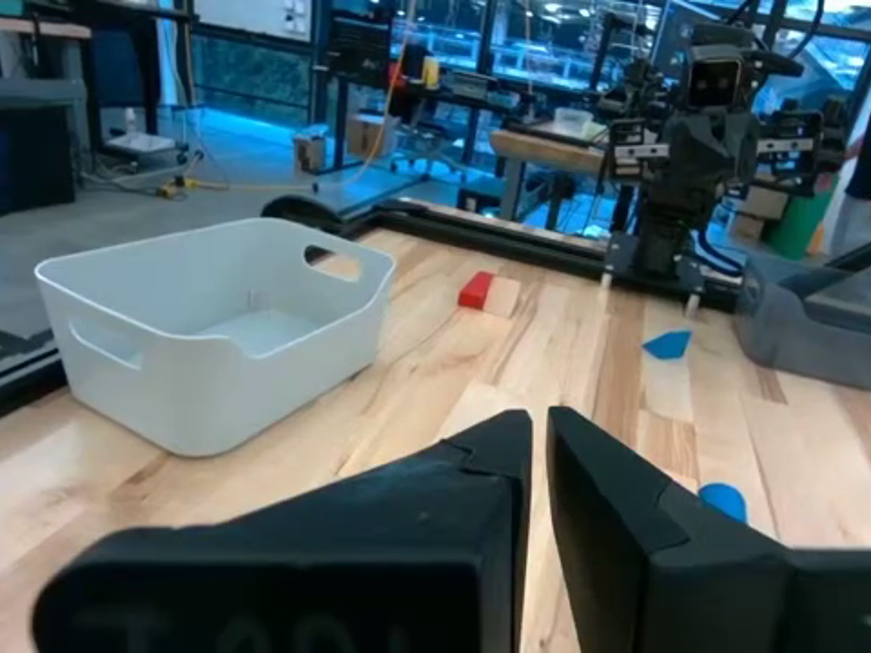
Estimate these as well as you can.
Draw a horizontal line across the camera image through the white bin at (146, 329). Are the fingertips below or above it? The fingertips appear below the white bin at (146, 329) in the camera image.
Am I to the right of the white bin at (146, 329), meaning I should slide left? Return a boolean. true
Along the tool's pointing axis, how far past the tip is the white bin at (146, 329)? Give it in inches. I'd say 7.0 inches.
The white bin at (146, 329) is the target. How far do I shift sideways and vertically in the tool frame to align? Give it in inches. Shift 7.0 inches left and 1.7 inches down.
